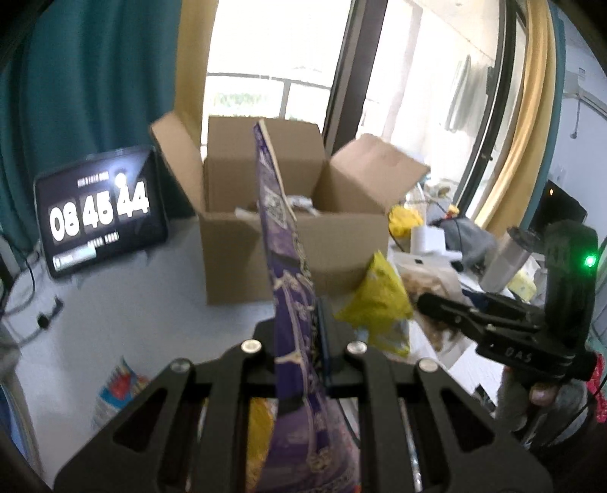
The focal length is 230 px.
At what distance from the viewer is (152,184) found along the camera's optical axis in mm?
328

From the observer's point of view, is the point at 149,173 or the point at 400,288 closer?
the point at 400,288

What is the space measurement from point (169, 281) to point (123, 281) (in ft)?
0.27

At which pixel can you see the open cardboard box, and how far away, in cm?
(345, 251), 31.0 cm

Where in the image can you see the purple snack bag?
(292,288)

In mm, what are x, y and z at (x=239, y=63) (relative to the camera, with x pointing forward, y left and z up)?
(1348, 494, 1414)

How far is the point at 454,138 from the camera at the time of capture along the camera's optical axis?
1.61 metres

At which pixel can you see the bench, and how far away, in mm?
(133, 303), 259 mm

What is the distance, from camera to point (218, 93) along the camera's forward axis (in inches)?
57.10

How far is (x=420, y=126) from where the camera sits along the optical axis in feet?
6.65

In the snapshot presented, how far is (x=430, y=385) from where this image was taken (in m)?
0.06

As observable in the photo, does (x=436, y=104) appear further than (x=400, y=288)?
Yes

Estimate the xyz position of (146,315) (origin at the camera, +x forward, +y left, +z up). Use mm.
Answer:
(254, 213, -96)

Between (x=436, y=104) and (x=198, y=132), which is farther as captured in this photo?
(x=436, y=104)

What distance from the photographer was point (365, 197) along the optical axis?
390 mm

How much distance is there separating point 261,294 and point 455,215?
65.2 cm

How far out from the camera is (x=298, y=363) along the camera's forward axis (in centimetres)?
6.5

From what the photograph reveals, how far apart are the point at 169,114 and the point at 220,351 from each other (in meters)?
0.33

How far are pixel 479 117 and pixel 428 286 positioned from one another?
5.899ft

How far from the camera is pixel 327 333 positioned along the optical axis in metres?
0.09
